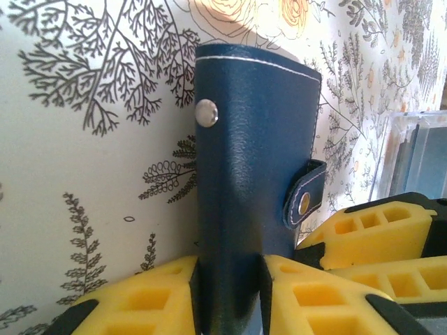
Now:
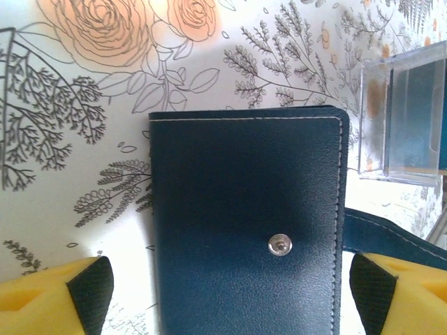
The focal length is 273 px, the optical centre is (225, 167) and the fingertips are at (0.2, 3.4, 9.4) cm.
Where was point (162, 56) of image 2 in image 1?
[259, 40]
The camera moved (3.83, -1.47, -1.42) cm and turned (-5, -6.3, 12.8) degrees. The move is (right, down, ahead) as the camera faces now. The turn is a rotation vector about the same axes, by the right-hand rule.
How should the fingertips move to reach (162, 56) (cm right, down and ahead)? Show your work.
Same point in image 1: (259, 40)
Lens distortion: small
Without the rotation = (259, 40) rotated by (5, 6.3, -12.8) degrees = (258, 0)
Shift in x = 258 − 162 = 96 px
Pixels from centre = 258 − 225 = 33 px
Depth = (focal length × move right − pixels from centre × move ahead) ÷ shift = (273 × 3.83 − 33 × (-1.42)) ÷ 96 = (1045.59 − (-46.86)) ÷ 96 = 1092.45 ÷ 96 = 11.4 cm
Right of the camera = (x − centre x) × depth ÷ focal length = (162 − 225) × 11.4 ÷ 273 = -2.6 cm
Down from the camera = (y − centre y) × depth ÷ focal length = (56 − 167) × 11.4 ÷ 273 = -4.6 cm
Offset = (right, down, depth) − fingertips = (-2.6, -4.6, 11.4) − (0.2, 3.4, 9.4) = (-2.8, -8.0, 2.0) cm
If I closed now, would that point be between the fingertips? no
